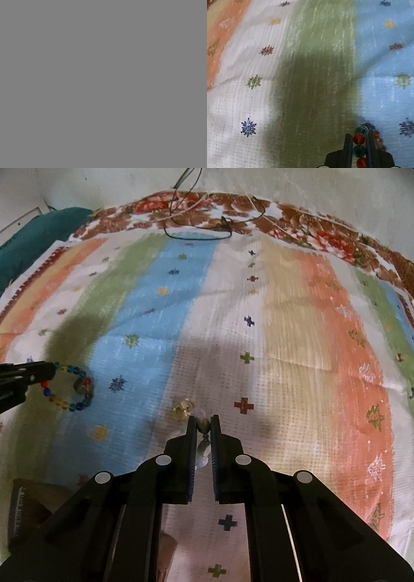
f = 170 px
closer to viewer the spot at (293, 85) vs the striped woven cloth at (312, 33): the spot at (293, 85)
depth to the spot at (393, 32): 22.5 centimetres
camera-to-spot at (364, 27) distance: 23.7 centimetres
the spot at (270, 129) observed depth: 18.2 centimetres
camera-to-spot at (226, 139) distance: 18.4 centimetres
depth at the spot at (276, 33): 25.8 centimetres
